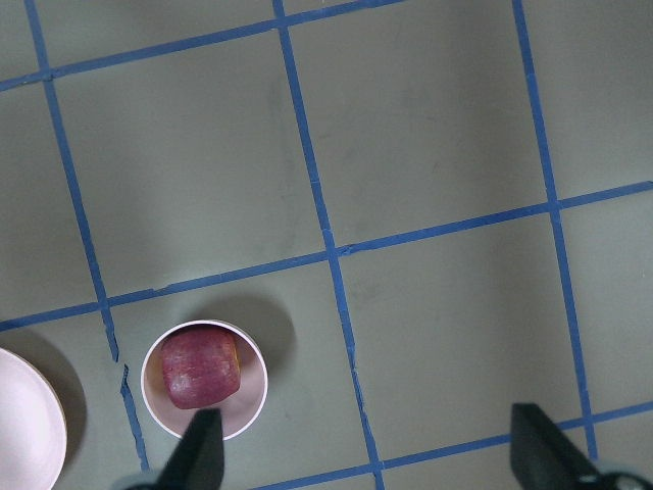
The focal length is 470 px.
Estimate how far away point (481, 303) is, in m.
0.498
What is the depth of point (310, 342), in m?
0.501
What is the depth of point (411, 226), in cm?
48.9
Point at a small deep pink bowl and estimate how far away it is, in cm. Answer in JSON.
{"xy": [241, 408], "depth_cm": 48.0}
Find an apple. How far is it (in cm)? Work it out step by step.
Position in the image: (198, 354)
Edge pixels: (163, 372), (237, 360)
Size in pixels = sqrt((237 - 163)^2 + (372 - 360)^2) = 75 px
Real size ≈ 6.8 cm
Distance = focal length * real size / size in pixels = 470 * 6.8 / 75 = 42.6 cm
